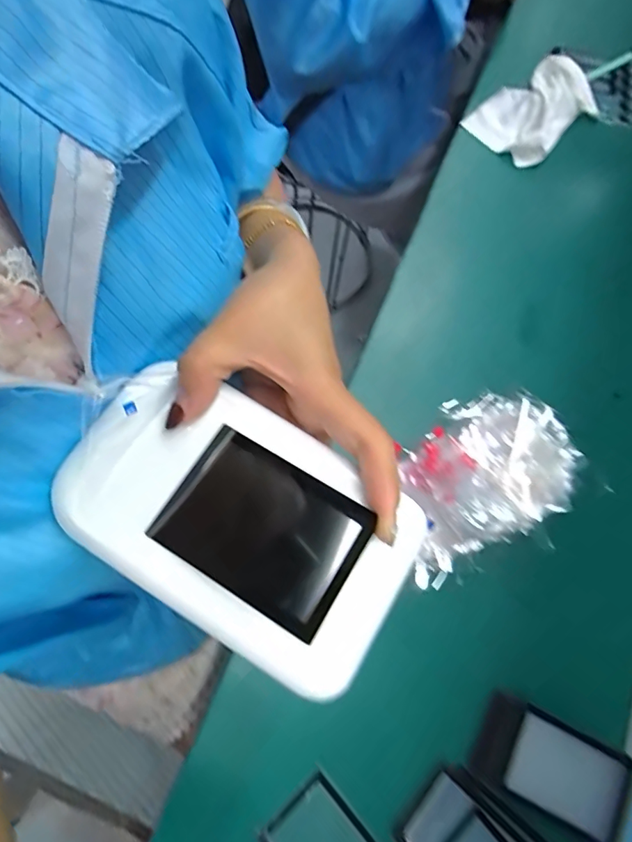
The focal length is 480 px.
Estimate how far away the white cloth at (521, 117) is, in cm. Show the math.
Edge pixels: (489, 150), (584, 73)
Physical size: about 13.0 cm
Apparent size = sqrt((584 - 489)^2 + (150 - 73)^2) = 122 px
Distance from the camera = focal length * physical size / apparent size = 480 * 13.0 / 122 = 51.1 cm
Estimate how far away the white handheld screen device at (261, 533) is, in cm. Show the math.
Edge pixels: (86, 432), (386, 616)
Physical size: about 15.2 cm
Apparent size = sqrt((386 - 86)^2 + (616 - 432)^2) = 352 px
Distance from the camera = focal length * physical size / apparent size = 480 * 15.2 / 352 = 20.7 cm
